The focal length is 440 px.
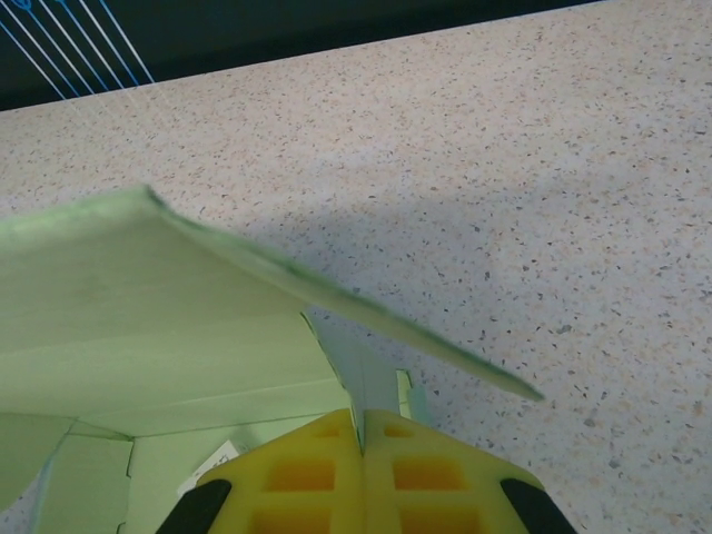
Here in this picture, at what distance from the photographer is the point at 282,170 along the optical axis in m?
0.317

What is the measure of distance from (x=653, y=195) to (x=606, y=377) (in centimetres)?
11.4

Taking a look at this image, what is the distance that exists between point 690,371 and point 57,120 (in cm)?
54.4

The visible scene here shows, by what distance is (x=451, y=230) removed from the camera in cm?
25.6

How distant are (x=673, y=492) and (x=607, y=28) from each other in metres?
0.320

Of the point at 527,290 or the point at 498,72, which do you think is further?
the point at 498,72

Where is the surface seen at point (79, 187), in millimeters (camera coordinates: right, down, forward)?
(-232, -70, 360)

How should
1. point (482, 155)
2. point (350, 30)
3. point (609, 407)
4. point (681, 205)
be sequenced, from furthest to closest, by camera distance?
point (350, 30)
point (482, 155)
point (681, 205)
point (609, 407)

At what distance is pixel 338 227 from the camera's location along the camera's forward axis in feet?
0.903

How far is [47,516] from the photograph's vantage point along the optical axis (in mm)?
177

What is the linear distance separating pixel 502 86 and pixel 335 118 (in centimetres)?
12.5

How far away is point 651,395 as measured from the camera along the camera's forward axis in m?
0.186

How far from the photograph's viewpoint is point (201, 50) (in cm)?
42.6

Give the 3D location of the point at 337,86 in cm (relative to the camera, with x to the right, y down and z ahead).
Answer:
(-1.7, -15.3, 35.9)

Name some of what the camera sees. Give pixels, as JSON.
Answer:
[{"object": "small white tag", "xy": [223, 456]}]

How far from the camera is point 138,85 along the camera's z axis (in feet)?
1.493

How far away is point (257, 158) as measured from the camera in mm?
330

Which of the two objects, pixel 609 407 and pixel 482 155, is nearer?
pixel 609 407
